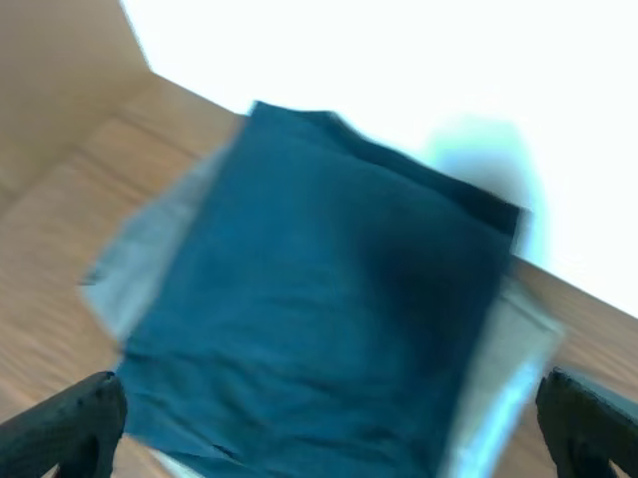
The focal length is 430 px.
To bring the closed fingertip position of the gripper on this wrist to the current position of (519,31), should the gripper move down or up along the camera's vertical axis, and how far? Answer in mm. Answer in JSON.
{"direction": "up", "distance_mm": 153}

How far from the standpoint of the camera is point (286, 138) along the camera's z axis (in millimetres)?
380

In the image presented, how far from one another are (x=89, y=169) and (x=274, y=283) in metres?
0.277

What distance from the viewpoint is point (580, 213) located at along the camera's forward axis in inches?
12.54

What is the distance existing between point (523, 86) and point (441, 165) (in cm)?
10.8

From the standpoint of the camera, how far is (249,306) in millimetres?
348

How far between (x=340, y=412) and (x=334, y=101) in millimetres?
261

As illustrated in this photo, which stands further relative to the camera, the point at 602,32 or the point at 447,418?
the point at 447,418

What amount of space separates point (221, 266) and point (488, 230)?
8.68 inches

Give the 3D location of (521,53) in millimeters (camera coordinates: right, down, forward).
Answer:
(120, -110, 250)

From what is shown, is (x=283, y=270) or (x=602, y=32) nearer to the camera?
(x=602, y=32)

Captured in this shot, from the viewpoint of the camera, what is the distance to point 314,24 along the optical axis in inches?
12.91

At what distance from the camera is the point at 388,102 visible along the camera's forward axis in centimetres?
34.6

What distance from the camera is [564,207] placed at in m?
0.325

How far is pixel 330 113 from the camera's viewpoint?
40.0cm

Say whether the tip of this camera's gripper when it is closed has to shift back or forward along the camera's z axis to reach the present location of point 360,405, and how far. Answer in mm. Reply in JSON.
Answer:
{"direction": "forward", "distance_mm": 226}

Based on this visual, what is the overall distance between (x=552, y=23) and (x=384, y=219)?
0.178 metres

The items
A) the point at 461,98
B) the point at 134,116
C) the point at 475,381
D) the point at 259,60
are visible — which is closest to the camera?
the point at 461,98

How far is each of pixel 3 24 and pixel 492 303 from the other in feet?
1.561

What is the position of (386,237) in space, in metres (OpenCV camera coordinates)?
(0.055, -0.002, 0.352)

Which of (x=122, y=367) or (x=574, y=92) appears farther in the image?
(x=122, y=367)

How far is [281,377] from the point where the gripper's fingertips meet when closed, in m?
0.249

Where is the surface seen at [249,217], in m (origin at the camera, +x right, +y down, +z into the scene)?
(-0.059, -0.019, 0.367)

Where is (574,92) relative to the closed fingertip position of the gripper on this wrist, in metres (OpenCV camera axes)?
(0.149, -0.121, 0.154)

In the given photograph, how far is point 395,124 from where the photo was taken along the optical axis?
0.361 metres

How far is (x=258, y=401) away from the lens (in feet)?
1.074

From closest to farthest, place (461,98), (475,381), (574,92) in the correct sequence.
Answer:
(574,92), (461,98), (475,381)
